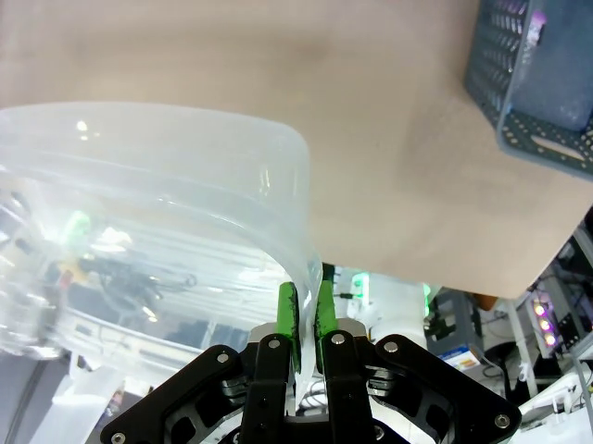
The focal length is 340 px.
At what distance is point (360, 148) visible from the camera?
0.389 meters

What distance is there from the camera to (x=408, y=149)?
381 millimetres

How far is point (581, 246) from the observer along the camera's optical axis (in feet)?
3.787

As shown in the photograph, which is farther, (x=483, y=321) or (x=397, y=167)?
(x=483, y=321)

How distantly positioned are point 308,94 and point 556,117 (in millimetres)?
317

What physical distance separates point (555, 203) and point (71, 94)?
2.347 ft

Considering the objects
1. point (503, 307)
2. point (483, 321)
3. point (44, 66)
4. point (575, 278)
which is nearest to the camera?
point (44, 66)

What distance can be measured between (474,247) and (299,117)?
1.073ft

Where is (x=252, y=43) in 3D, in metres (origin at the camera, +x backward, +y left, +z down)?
(-0.318, 0.047, -0.198)

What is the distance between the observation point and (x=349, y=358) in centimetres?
9.9

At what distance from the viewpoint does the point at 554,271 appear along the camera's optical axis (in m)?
1.318

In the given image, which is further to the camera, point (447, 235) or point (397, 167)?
point (447, 235)

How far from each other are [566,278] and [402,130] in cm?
158.2

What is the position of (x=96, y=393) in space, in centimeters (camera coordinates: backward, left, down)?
(-74.8, 56.5, 46.6)

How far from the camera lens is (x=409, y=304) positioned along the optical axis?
62.7 cm

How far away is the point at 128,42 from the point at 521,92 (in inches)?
18.37

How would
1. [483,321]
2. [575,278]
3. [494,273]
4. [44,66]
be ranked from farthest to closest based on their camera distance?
1. [483,321]
2. [575,278]
3. [494,273]
4. [44,66]

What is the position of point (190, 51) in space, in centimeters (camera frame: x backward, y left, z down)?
(-32.8, 12.0, -20.0)

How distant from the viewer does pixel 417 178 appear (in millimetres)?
405

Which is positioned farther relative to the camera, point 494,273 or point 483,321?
point 483,321

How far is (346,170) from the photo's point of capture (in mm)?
411

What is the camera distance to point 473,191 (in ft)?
1.327

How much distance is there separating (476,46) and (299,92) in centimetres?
20.2
